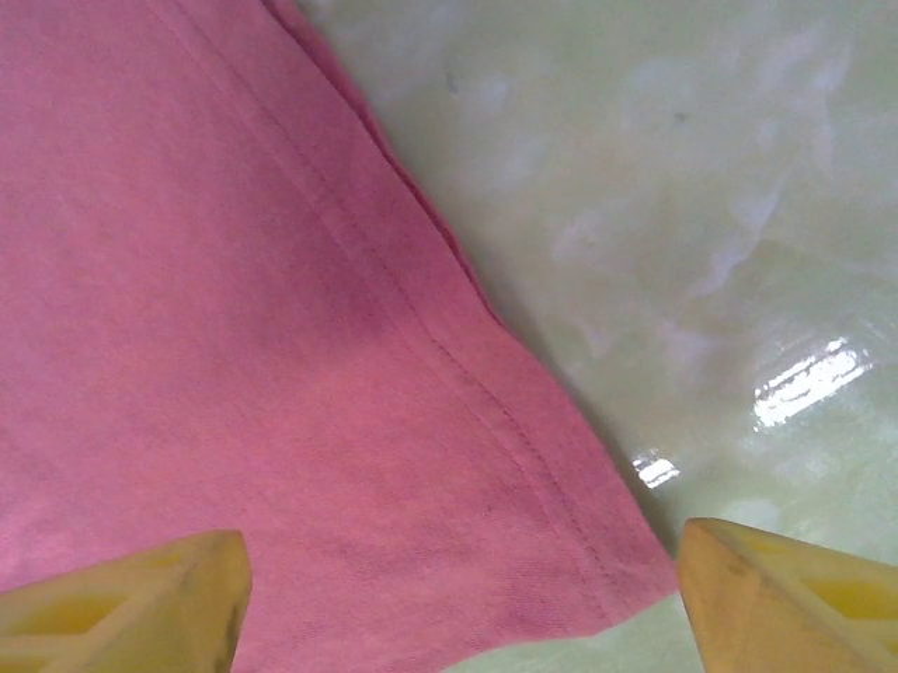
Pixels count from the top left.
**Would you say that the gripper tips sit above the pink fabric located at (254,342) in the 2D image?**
no

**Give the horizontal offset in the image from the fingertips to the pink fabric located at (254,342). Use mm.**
52 millimetres to the left

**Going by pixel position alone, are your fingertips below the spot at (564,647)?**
no

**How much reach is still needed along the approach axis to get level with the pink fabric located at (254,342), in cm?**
~5.5 centimetres

